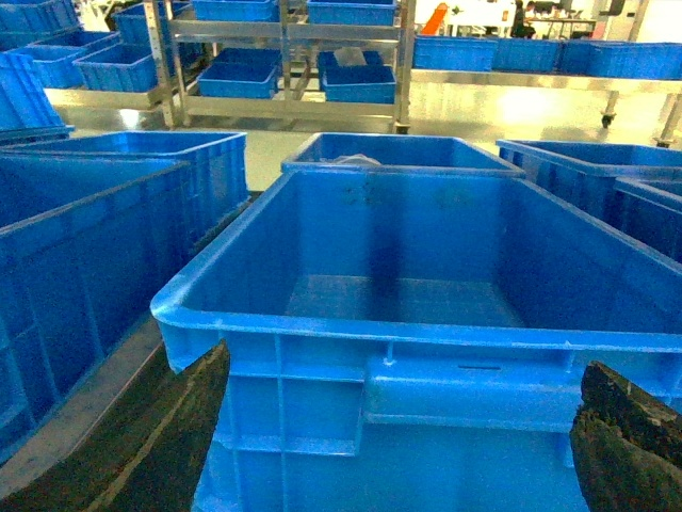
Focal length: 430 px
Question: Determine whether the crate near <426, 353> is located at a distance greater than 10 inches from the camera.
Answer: no

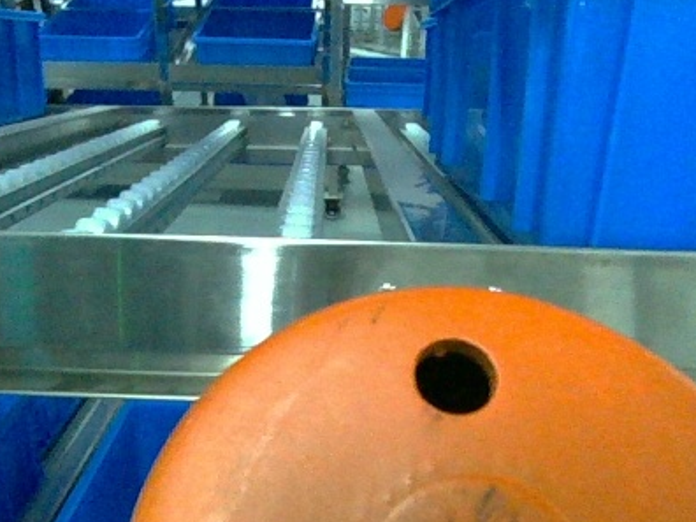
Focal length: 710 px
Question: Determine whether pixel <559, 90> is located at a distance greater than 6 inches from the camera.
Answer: yes

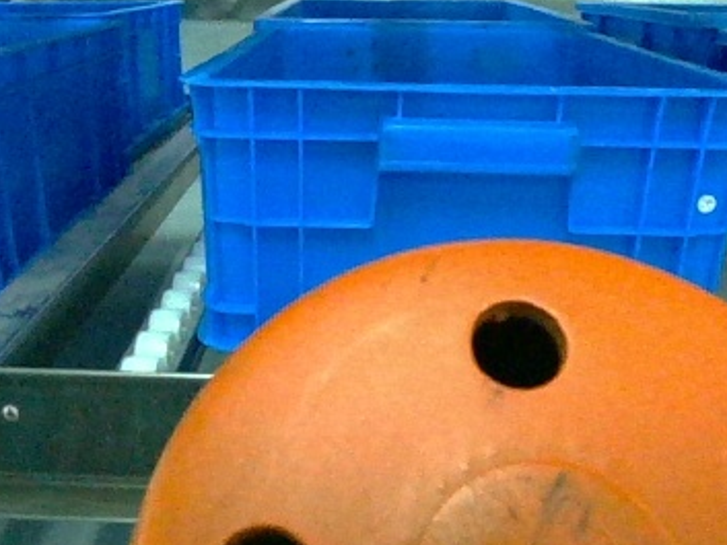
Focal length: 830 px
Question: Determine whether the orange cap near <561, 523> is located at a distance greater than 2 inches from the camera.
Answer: yes

